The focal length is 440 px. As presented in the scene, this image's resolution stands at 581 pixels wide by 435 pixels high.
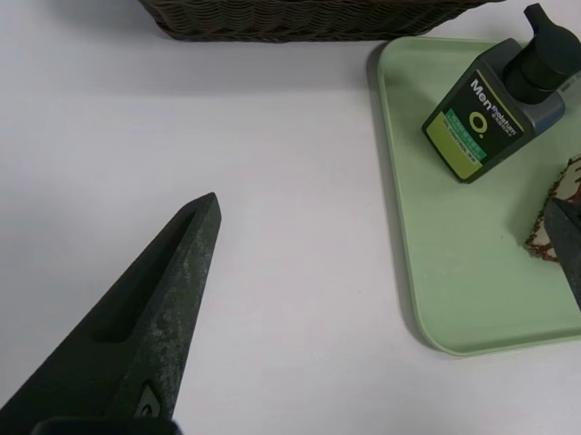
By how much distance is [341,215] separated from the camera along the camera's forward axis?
1.088ft

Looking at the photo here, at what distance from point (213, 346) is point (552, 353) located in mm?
255

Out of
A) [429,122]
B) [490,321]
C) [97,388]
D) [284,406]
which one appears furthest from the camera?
[429,122]

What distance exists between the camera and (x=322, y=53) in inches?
14.67

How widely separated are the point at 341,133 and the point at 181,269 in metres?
0.276

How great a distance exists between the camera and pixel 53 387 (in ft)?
0.227

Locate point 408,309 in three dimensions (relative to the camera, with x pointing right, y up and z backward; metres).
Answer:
(0.088, -0.068, -0.315)

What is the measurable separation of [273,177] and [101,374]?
0.890 feet

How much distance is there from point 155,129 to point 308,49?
0.142m

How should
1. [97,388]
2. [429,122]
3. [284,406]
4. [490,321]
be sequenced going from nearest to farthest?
[97,388] → [284,406] → [490,321] → [429,122]

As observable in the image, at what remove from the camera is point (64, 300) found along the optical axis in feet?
0.978

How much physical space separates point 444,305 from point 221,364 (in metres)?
0.164

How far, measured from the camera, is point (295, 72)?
364mm

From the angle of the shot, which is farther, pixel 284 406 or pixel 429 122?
pixel 429 122

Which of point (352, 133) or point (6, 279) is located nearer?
point (6, 279)

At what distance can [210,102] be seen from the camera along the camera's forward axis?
0.349m

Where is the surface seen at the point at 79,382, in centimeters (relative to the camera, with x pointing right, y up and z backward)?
(-3.1, -2.5, -7.0)

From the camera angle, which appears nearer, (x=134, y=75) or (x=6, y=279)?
(x=6, y=279)

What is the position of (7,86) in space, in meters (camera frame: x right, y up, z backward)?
(-0.198, 0.093, -0.338)

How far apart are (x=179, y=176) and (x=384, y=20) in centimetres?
19.8

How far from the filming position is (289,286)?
0.313 metres

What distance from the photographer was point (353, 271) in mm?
320

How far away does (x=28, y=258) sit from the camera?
30.4 cm
